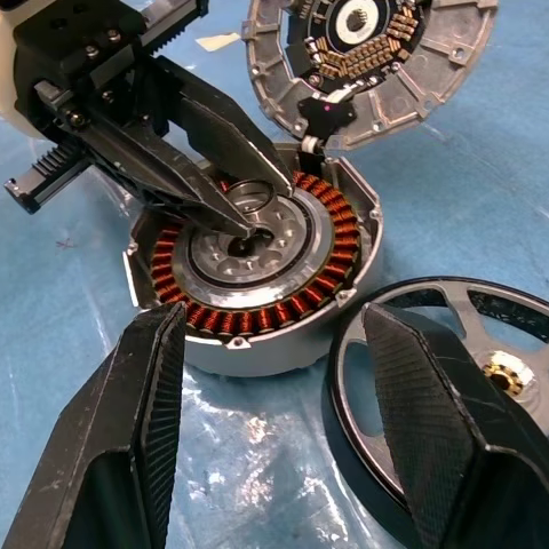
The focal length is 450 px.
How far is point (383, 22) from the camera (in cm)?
16.1
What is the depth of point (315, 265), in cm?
14.8
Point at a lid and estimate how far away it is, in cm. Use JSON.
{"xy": [347, 73], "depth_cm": 17.1}
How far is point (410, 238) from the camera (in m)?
0.18
